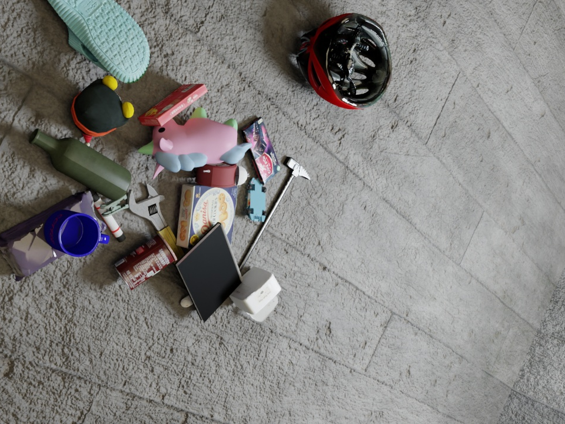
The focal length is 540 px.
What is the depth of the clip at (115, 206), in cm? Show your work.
Edges: (97, 209), (127, 199)
True span ≈ 6.4 cm
Span in pixels = √((127 − 97)² + (209 − 199)²) = 32 px
Depth = focal length × true span ÷ span in pixels = 540 × 6.4 ÷ 32 = 108.0 cm
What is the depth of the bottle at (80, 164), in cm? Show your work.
Edges: (30, 134), (127, 190)
True span ≈ 21.8 cm
Span in pixels = √((127 − 30)² + (190 − 134)²) = 112 px
Depth = focal length × true span ÷ span in pixels = 540 × 21.8 ÷ 112 = 105.1 cm
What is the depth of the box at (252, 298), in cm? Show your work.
Edges: (270, 272), (244, 315)
True span ≈ 12.8 cm
Span in pixels = √((270 − 244)² + (315 − 272)²) = 50 px
Depth = focal length × true span ÷ span in pixels = 540 × 12.8 ÷ 50 = 138.2 cm
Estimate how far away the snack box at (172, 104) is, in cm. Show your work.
Edges: (144, 125), (201, 83)
True span ≈ 14.8 cm
Span in pixels = √((201 − 144)² + (125 − 83)²) = 71 px
Depth = focal length × true span ÷ span in pixels = 540 × 14.8 ÷ 71 = 112.6 cm
